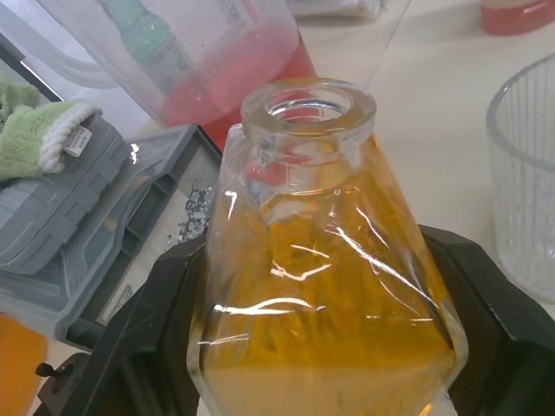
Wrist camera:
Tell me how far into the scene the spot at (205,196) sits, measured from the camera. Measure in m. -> 0.261 metres
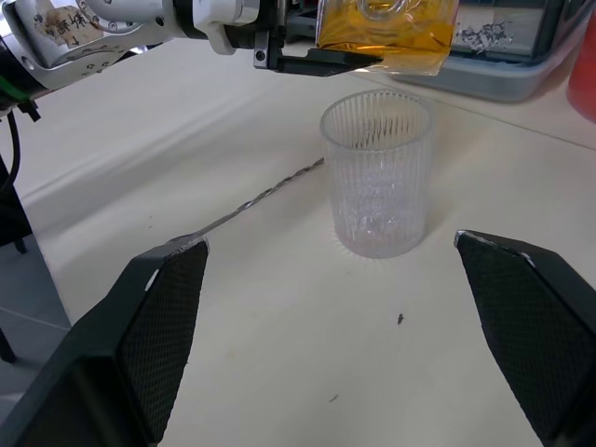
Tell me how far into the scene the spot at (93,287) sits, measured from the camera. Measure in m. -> 0.276 metres
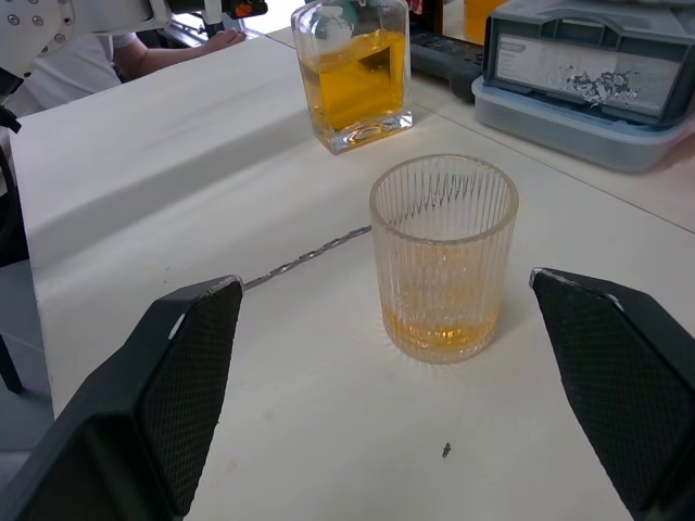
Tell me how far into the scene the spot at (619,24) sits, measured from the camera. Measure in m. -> 0.302 metres
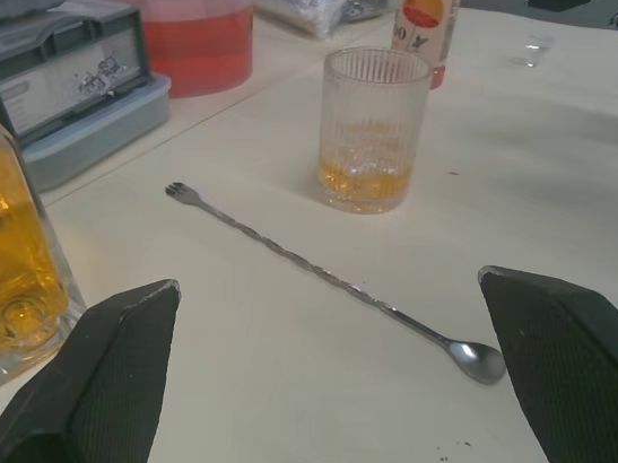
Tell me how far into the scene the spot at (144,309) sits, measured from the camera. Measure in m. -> 0.078 metres
